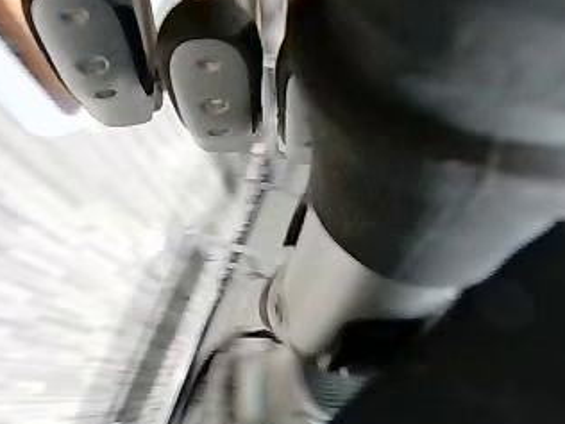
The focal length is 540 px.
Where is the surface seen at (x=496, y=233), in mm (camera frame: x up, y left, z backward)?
(-4, -38, -98)

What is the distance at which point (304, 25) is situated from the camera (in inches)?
3.23

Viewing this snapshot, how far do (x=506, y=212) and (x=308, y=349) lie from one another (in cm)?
10.0

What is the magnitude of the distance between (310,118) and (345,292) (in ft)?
0.173

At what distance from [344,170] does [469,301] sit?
0.203 feet

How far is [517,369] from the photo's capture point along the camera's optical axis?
0.410 ft

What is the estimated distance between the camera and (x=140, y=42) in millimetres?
113

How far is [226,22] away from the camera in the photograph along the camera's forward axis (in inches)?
4.42

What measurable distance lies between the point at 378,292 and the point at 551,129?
0.059 metres

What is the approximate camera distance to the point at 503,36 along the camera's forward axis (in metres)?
0.064

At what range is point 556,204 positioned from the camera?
89 millimetres

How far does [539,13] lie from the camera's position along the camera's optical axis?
0.060m

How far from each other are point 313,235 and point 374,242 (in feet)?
0.071

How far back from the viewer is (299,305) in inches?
6.31

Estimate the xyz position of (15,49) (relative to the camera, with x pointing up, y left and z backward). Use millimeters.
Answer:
(166, 272, -526)

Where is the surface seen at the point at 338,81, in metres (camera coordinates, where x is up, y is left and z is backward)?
(0.020, -0.009, -0.082)

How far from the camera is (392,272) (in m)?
0.118
